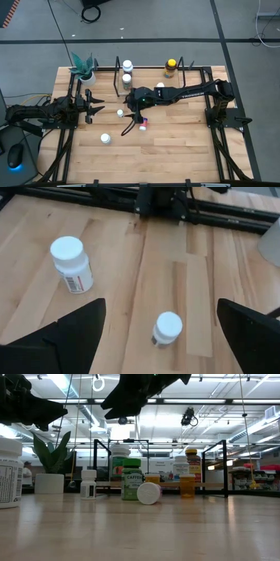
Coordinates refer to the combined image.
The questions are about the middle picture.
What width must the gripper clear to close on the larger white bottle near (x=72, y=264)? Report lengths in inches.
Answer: Roughly 1.8in
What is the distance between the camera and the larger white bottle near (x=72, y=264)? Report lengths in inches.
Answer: Roughly 10.0in
